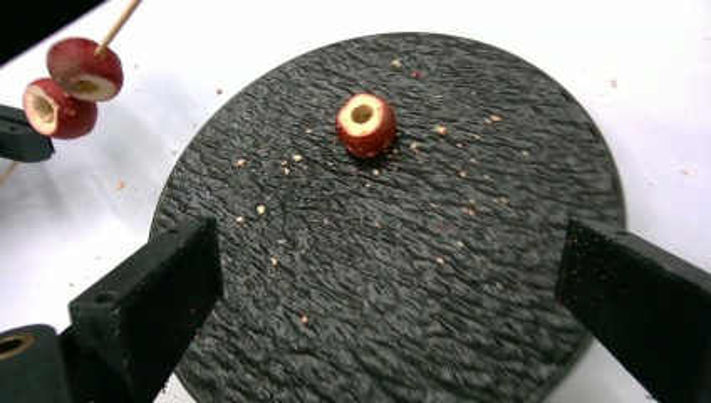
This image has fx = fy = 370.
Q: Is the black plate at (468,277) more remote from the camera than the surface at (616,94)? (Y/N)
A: N.
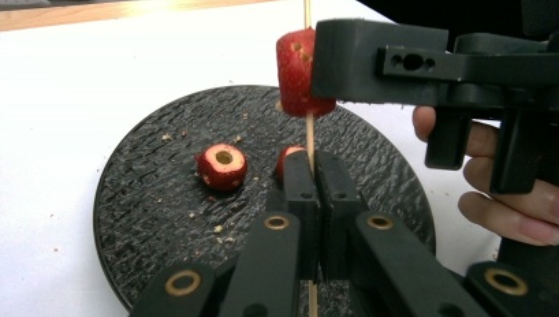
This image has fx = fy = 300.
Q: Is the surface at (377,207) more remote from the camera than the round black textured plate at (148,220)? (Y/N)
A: Y.
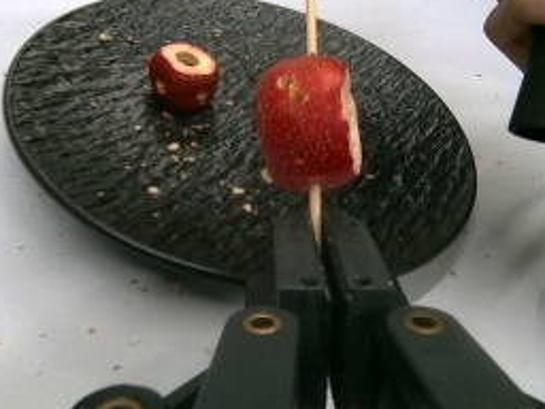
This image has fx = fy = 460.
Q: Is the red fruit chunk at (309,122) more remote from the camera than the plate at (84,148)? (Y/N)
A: N.
